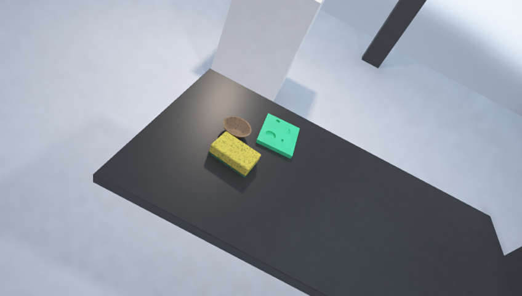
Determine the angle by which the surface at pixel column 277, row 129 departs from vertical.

90 degrees

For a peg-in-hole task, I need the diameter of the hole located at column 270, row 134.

3.3 cm

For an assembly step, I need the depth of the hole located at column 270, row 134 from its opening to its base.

0.6 cm

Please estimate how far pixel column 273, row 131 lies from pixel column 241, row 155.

18.7 cm

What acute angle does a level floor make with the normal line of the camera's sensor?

40 degrees

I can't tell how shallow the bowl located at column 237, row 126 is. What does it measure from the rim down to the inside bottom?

1.9 cm

